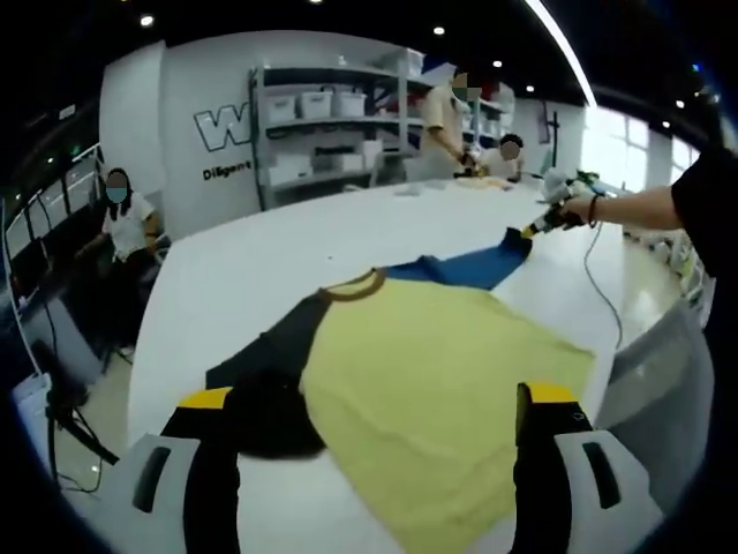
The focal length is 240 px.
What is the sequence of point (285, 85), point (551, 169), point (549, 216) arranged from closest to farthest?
point (551, 169), point (549, 216), point (285, 85)

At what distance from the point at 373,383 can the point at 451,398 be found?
0.312 ft

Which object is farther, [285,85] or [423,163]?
[285,85]

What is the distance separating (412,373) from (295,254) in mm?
425

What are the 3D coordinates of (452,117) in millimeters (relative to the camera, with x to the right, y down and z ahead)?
(565, -1147, 1429)

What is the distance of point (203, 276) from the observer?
51.0 cm

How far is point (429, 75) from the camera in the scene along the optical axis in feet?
8.340

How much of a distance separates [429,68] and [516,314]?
4092 millimetres

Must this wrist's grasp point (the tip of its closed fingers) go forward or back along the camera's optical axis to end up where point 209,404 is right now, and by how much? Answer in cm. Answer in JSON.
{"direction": "back", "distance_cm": 5.2}

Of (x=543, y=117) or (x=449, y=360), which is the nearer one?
(x=449, y=360)

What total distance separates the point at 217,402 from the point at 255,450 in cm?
18.7

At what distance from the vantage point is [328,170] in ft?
8.853

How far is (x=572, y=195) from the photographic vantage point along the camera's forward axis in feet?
1.291

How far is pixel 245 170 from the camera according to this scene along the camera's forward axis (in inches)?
84.03

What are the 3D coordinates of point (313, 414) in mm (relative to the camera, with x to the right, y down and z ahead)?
(-67, 151, 231)

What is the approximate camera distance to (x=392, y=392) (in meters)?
0.262

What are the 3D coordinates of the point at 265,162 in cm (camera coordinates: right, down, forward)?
(-89.8, -94.9, 173.3)

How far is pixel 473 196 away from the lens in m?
1.108

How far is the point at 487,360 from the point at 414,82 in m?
3.003

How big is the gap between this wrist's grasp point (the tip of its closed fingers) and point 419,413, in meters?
0.158

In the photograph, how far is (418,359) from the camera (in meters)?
0.304

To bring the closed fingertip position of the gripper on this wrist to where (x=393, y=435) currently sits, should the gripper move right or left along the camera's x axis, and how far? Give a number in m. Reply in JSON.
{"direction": "right", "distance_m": 0.023}

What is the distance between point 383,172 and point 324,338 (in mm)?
1941

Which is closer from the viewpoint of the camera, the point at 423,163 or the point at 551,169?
the point at 551,169

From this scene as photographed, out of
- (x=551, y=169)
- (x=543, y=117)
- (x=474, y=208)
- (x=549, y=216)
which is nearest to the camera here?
(x=551, y=169)

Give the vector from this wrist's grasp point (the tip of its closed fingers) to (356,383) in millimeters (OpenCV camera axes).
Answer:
(-18, 77, 149)

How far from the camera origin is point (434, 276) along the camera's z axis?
472 mm
